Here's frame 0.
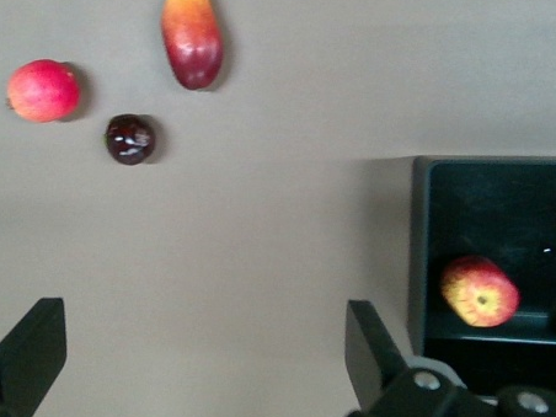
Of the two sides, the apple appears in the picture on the right.
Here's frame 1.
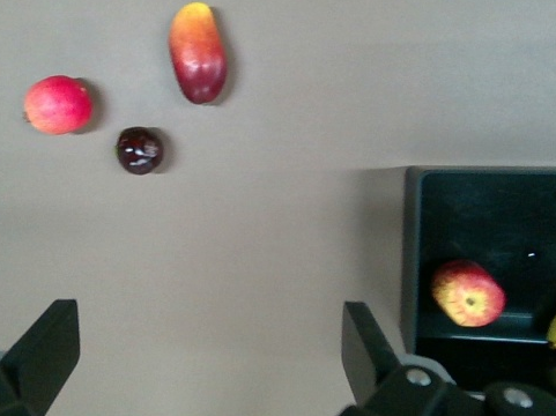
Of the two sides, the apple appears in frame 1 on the right.
